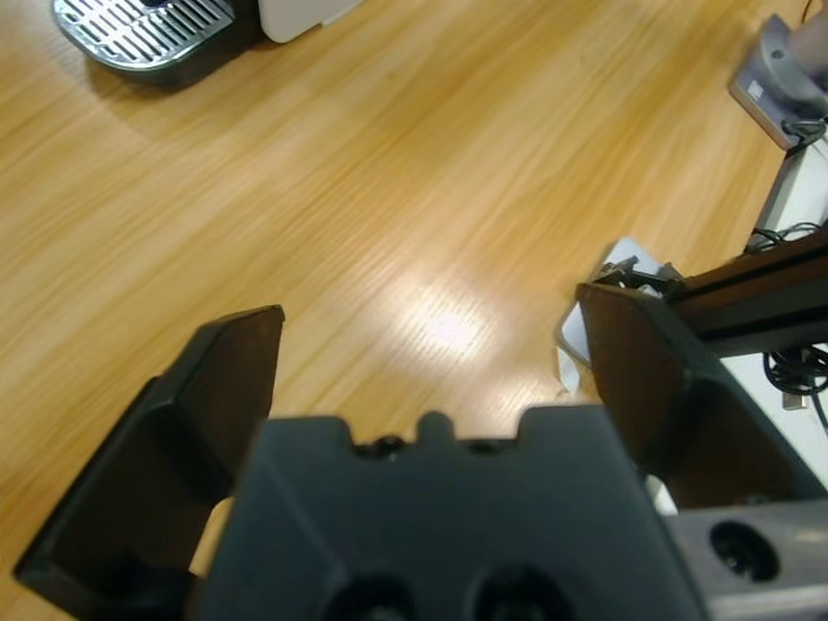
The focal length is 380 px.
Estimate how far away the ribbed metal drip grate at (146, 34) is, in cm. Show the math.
Actual size ≈ 7.6 cm
Edges: (67, 34), (211, 34)
Size in pixels = 211 - 67 = 144 px
Depth = focal length · actual size / size in pixels = 380 · 7.6 / 144 = 20.1 cm
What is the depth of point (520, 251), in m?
0.283
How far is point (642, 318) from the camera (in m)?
0.089
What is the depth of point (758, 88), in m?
0.394
